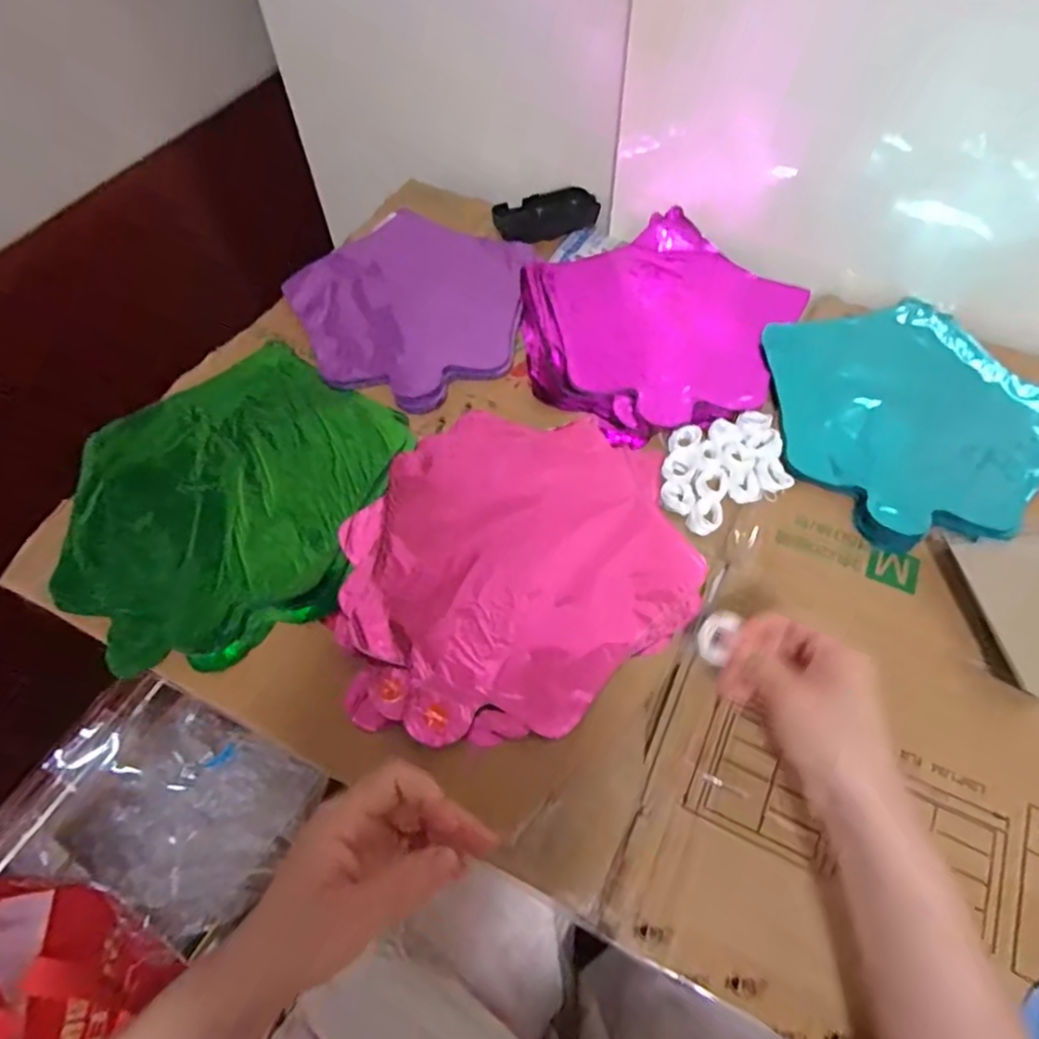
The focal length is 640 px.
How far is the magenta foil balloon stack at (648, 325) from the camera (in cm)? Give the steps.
Opposite edges: (520, 303), (809, 303)
Real span: about 26.7 cm
Apparent span = 809 - 520 = 289 px
Distance from the camera = focal length * real span / apparent span = 640 * 26.7 / 289 = 59.1 cm
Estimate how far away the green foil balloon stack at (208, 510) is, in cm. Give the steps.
Opposite edges: (52, 602), (407, 419)
Real span: about 31.0 cm
Apparent span = sqrt((407 - 52)^2 + (602 - 419)^2) = 399 px
Distance from the camera = focal length * real span / apparent span = 640 * 31.0 / 399 = 49.7 cm
